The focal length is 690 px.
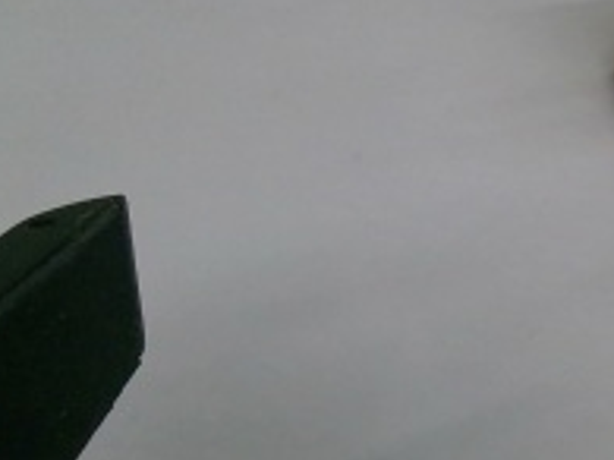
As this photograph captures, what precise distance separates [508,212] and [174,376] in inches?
4.40

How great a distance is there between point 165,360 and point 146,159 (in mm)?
65

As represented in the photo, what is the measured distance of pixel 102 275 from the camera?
8.8 cm

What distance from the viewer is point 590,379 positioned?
184 millimetres

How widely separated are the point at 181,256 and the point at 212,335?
2.6 centimetres

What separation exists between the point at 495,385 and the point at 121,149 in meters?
0.13

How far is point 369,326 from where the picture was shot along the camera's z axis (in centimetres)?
18.9

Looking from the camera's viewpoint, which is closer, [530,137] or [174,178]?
[174,178]

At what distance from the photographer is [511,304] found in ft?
0.64

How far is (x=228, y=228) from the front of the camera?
0.668ft

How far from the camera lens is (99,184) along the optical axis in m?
0.21

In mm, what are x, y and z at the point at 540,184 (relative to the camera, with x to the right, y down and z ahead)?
(79, -15, 223)

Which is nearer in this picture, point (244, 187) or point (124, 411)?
point (124, 411)

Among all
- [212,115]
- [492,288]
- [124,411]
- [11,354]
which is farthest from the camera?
[212,115]

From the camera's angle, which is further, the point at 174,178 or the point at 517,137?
the point at 517,137

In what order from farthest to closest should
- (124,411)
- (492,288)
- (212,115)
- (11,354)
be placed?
(212,115) > (492,288) > (124,411) > (11,354)

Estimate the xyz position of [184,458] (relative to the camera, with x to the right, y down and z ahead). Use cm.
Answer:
(-2.8, 5.3, 16.8)

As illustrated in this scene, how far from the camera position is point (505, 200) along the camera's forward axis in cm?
21.8

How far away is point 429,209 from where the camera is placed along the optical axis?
0.21 metres

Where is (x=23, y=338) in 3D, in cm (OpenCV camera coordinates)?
(-2.8, 1.1, 7.4)

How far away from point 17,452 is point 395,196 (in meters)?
0.16

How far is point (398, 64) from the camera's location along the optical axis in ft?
0.82
